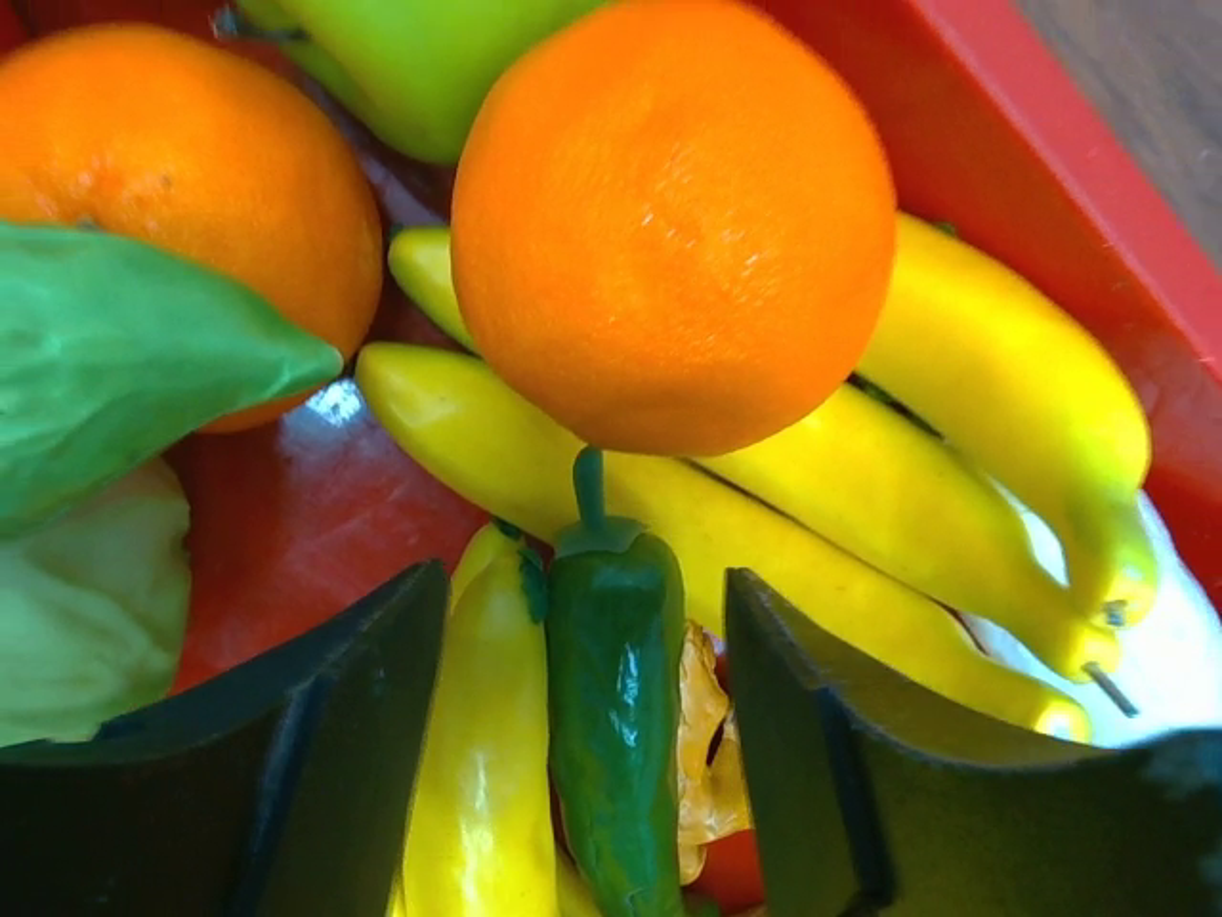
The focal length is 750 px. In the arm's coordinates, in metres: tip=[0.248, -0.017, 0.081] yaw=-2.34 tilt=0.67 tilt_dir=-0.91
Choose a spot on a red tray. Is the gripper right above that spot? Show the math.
Red tray: at (312, 507)
Where the gripper would land: (582, 587)
Error right in the picture: about -0.069 m
Error up in the picture: about 0.003 m
Picture right, in the arm's axes = (cos(yaw), sin(yaw)) = (cos(-2.34), sin(-2.34)) = (-0.696, -0.718)
Picture up, in the arm's axes = (-sin(yaw), cos(yaw)) = (0.718, -0.696)
Move = error right * picture right + error up * picture up = -0.069 * (-0.696, -0.718) + 0.003 * (0.718, -0.696) = (0.050, 0.047) m
New position = tip + move = (0.248, -0.017) + (0.050, 0.047) = (0.298, 0.030) m
Distance to move = sqrt(0.050^2 + 0.047^2) = 0.069 m
Lined up (within 0.02 m)? 0.069 >= 0.02, so no
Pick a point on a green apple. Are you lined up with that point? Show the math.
Green apple: at (409, 65)
Where the gripper would land: (582, 587)
Error right in the picture: about -0.030 m
Error up in the picture: about 0.096 m
Picture right, in the arm's axes = (cos(yaw), sin(yaw)) = (cos(-2.34), sin(-2.34)) = (-0.696, -0.718)
Picture up, in the arm's axes = (-sin(yaw), cos(yaw)) = (0.718, -0.696)
Move = error right * picture right + error up * picture up = -0.030 * (-0.696, -0.718) + 0.096 * (0.718, -0.696) = (0.090, -0.045) m
New position = tip + move = (0.248, -0.017) + (0.090, -0.045) = (0.338, -0.062) m
Distance to move = sqrt(0.090^2 + (-0.045)^2) = 0.101 m
Lined up (within 0.02 m)? 0.101 >= 0.02, so no
